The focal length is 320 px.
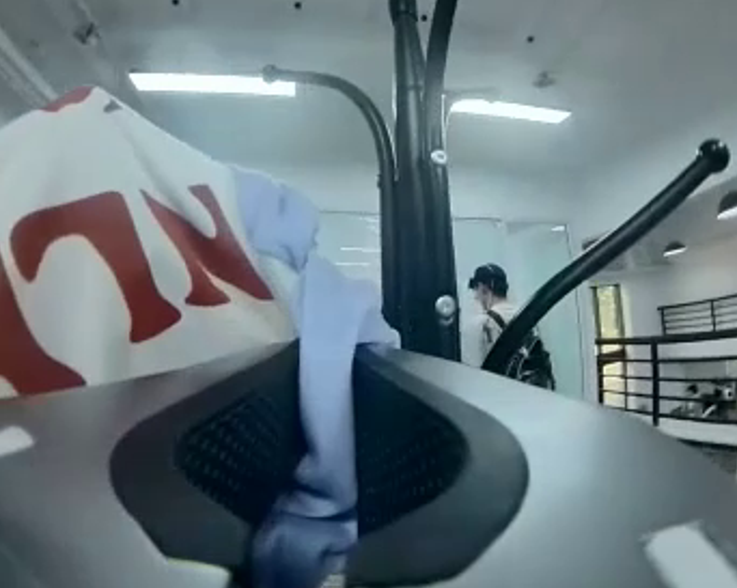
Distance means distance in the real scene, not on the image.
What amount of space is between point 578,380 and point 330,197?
3237 millimetres

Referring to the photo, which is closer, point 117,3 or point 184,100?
point 117,3

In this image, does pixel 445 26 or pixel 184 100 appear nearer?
pixel 445 26

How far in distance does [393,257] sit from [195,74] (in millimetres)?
2189

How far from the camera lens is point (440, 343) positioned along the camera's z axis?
187 mm

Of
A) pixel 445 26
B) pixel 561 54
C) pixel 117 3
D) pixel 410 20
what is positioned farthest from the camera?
pixel 561 54

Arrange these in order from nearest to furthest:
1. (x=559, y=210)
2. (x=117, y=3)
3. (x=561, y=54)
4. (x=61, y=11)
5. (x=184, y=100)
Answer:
1. (x=61, y=11)
2. (x=117, y=3)
3. (x=561, y=54)
4. (x=184, y=100)
5. (x=559, y=210)

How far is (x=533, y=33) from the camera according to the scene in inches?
81.00

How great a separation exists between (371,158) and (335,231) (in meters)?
0.854

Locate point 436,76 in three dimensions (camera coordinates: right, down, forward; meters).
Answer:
(0.052, -0.147, 0.190)

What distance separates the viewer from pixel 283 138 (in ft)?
9.436

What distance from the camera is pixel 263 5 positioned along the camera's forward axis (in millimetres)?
1748

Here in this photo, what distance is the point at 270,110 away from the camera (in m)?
2.843

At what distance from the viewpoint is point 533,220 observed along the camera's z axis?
333.2 centimetres

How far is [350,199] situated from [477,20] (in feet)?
6.501

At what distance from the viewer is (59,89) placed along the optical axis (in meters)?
1.729

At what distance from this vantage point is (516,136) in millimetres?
3324

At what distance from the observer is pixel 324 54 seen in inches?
89.93

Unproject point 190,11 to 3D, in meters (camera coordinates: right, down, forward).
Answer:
(-1.446, -2.172, 1.698)

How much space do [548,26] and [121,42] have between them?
12.760ft

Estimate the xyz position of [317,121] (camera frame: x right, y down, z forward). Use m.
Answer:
(-0.508, -1.730, 2.943)

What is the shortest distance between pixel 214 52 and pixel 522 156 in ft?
11.415

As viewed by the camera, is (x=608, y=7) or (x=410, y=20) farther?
(x=608, y=7)
